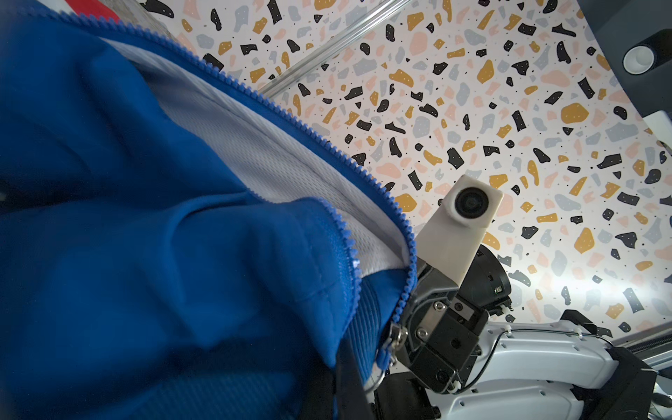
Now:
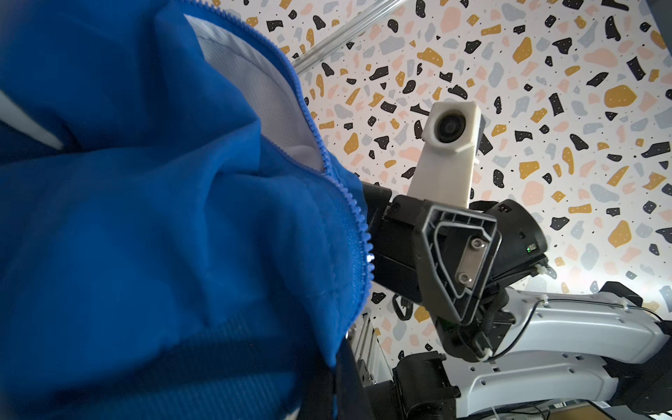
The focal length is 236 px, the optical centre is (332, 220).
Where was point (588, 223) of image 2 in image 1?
[555, 231]
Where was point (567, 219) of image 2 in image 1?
[536, 228]
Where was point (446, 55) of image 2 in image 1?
[416, 76]
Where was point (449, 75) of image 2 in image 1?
[420, 94]
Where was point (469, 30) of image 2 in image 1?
[436, 53]
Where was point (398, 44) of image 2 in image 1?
[370, 66]
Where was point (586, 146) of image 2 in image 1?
[548, 159]
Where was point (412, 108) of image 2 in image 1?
[386, 126]
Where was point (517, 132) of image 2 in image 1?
[485, 147]
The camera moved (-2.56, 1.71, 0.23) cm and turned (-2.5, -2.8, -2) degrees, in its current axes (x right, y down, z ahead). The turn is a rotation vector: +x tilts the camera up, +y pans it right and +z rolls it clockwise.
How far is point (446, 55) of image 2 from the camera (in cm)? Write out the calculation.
Same point in image 1: (416, 76)
Lens distortion: small, but non-square pixels can throw off triangulation
Depth by eye ≈ 68.6 cm
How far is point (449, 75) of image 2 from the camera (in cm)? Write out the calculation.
Same point in image 1: (420, 94)
Lens distortion: small, but non-square pixels can throw off triangulation
Depth by eye ≈ 68.8 cm
